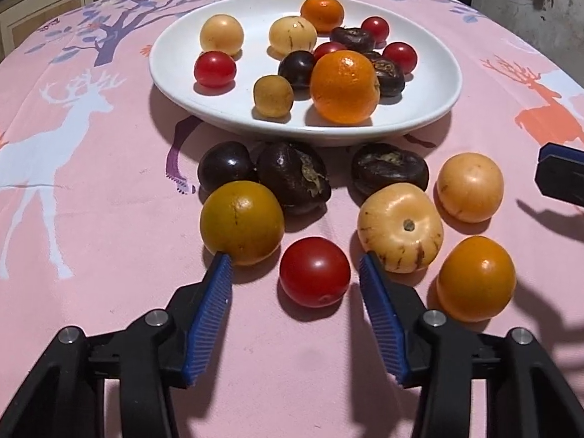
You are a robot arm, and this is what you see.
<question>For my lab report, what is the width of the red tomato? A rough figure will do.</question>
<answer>29 millimeters</answer>
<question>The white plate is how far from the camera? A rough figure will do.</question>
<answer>222 millimeters</answer>
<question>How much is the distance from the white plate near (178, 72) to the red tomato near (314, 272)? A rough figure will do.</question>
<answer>191 millimeters</answer>
